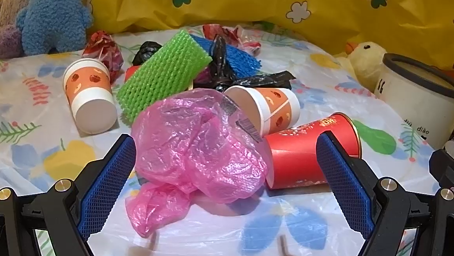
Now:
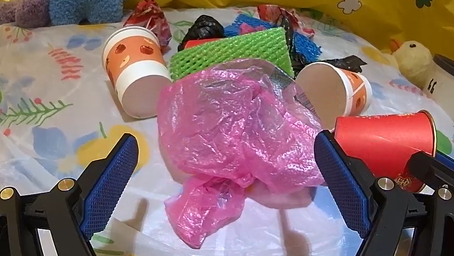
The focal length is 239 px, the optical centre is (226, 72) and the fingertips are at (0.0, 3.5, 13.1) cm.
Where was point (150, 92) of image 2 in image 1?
[97, 113]
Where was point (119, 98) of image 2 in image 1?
[74, 118]
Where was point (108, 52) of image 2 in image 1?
[66, 80]
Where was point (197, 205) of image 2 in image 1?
[145, 203]
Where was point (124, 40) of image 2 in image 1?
[78, 71]
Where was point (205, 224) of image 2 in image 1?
[150, 218]
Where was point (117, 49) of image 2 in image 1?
[73, 78]
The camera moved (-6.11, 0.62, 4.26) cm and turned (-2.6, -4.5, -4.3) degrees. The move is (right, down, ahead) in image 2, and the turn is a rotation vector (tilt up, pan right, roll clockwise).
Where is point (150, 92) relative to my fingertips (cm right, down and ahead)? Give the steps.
In image 1: (97, 113)
Lens distortion: too large to triangulate
Depth by eye ≈ 20.9 cm
Right of the camera ≈ -6.9 cm
Down from the camera ≈ 1.8 cm
Offset = (right, down, depth) - fingertips = (-6.9, 1.8, 20.9) - (0.0, 3.5, 13.1) = (-6.9, -1.7, 7.8) cm
Between the fingers? no
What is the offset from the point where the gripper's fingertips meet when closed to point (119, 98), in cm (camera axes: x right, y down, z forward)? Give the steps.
In image 1: (74, 118)
Lens distortion: too large to triangulate
Depth by eye ≈ 20.4 cm
Right of the camera ≈ -9.8 cm
Down from the camera ≈ 2.4 cm
Offset = (right, down, depth) - fingertips = (-9.8, 2.4, 20.4) - (0.0, 3.5, 13.1) = (-9.8, -1.1, 7.3) cm
Between the fingers? no
